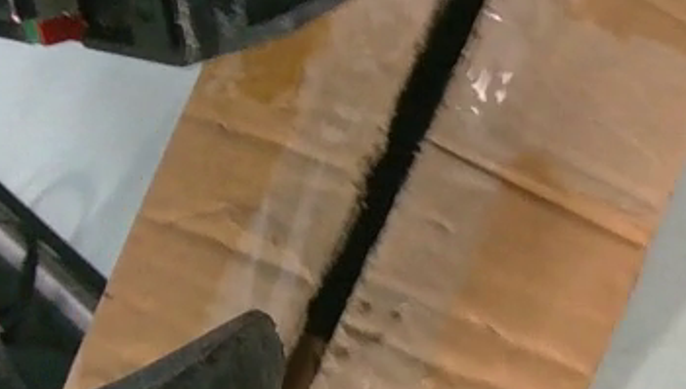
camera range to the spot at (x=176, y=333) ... 23.8 cm.
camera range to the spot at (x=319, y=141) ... 23.3 cm.
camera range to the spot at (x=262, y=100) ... 24.4 cm.
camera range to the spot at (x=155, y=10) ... 13.8 cm.
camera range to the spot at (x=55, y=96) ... 51.2 cm.
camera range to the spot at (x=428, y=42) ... 22.6 cm.
